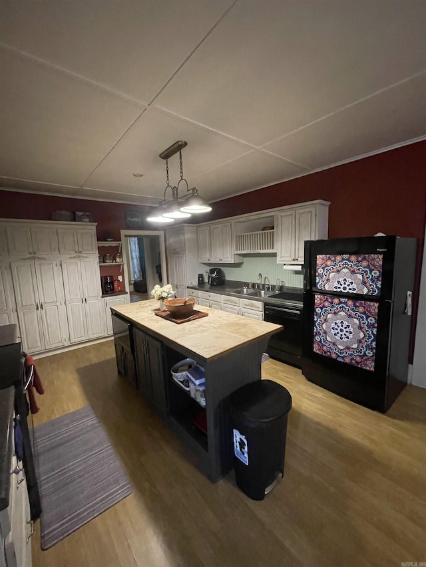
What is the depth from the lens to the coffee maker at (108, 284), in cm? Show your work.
Opposite edges: (106, 275), (108, 293)
True size parallel to the image plane ≈ 34.9 cm
Size in the image = √((108 − 106)² + (293 − 275)²) = 18 px
Focal length ≈ 230 px
Depth = focal length × true size ÷ size in the image = 230 × 34.9 ÷ 18 = 445.9 cm
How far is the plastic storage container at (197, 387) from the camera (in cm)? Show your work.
Opposite edges: (195, 363), (201, 406)
True size parallel to the image plane ≈ 32.6 cm
Size in the image = √((201 − 195)² + (406 − 363)²) = 43 px
Depth = focal length × true size ÷ size in the image = 230 × 32.6 ÷ 43 = 174.4 cm
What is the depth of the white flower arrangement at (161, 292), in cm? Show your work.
Opposite edges: (150, 292), (175, 292)
True size parallel to the image plane ≈ 28.5 cm
Size in the image = 175 − 150 = 25 px
Depth = focal length × true size ÷ size in the image = 230 × 28.5 ÷ 25 = 262.2 cm
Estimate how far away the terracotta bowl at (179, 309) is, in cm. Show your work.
Opposite edges: (164, 304), (194, 304)
True size parallel to the image plane ≈ 31.3 cm
Size in the image = 194 − 164 = 30 px
Depth = focal length × true size ÷ size in the image = 230 × 31.3 ÷ 30 = 240.0 cm
